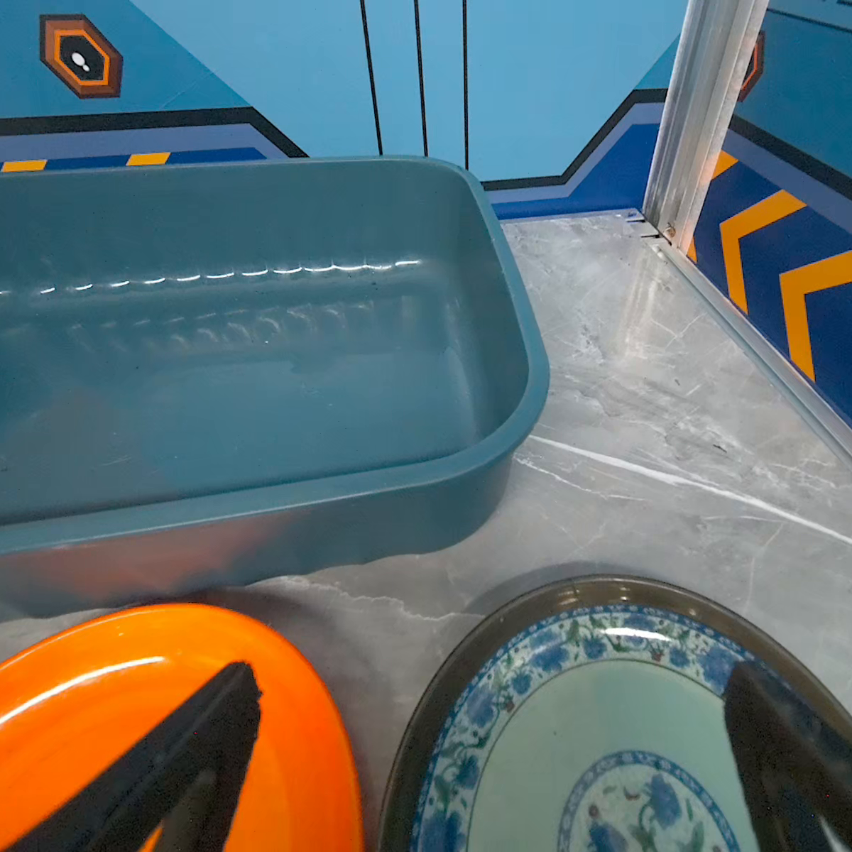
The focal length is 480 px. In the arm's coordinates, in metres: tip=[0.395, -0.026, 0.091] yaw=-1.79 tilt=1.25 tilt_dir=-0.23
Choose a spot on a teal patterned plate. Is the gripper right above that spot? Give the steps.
Teal patterned plate: at (564, 743)
Going straight down, the gripper lands at: (481, 776)
Error right in the image ≈ 0.028 m
Error up in the image ≈ 0.009 m
Image right, in the arm's axes = (cos(yaw), sin(yaw)) = (cos(-1.79), sin(-1.79)) = (-0.217, -0.976)
Image up, in the arm's axes = (-sin(yaw), cos(yaw)) = (0.976, -0.217)
Move = error right × image right + error up × image up = 0.028 × (-0.217, -0.976) + 0.009 × (0.976, -0.217) = (0.003, -0.029) m
New position = tip + move = (0.395, -0.026) + (0.003, -0.029) = (0.398, -0.055) m
Length of the move = √(0.003² + (-0.029)²) = 0.029 m
Lined up (within 0.02 m)? 0.029 ≥ 0.02, so no
